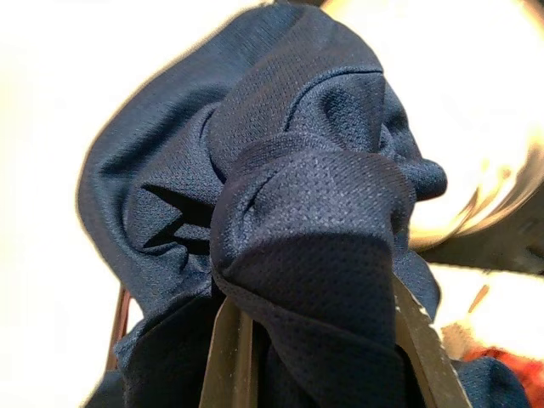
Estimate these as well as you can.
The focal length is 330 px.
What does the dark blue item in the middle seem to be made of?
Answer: Woven or knit fabric
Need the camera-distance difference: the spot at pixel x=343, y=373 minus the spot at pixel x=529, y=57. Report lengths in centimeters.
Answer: -18.0
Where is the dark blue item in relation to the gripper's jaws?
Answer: Between the jaws and draped around them
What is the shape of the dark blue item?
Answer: Crumpled and bunched up, with folds
